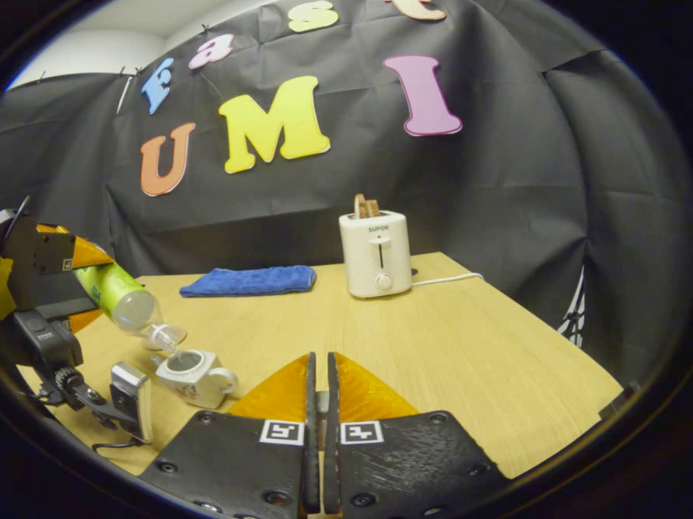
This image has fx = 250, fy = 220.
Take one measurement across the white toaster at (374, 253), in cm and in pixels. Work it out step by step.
Physical span: about 12.2 cm
Edge pixels: (344, 257), (409, 250)
Span in the image = sqrt((409 - 344)^2 + (257 - 250)^2) = 65 px
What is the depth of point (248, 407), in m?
0.079
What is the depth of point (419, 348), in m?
0.268
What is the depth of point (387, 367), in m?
0.242
